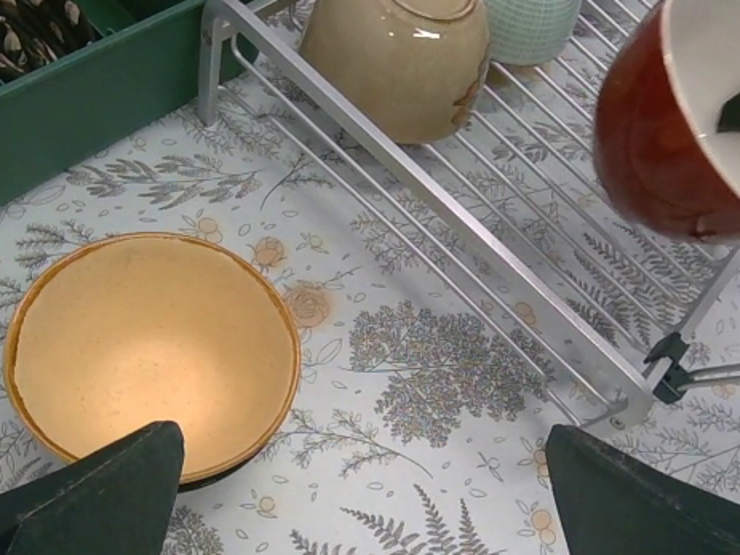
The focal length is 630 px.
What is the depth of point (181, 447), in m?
0.153
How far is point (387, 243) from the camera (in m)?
0.394
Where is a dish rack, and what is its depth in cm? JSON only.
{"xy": [507, 216], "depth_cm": 42.5}
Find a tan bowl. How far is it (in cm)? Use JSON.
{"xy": [146, 328], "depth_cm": 29.8}
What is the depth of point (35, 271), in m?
0.331
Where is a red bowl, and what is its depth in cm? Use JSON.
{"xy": [692, 181], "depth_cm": 24.1}
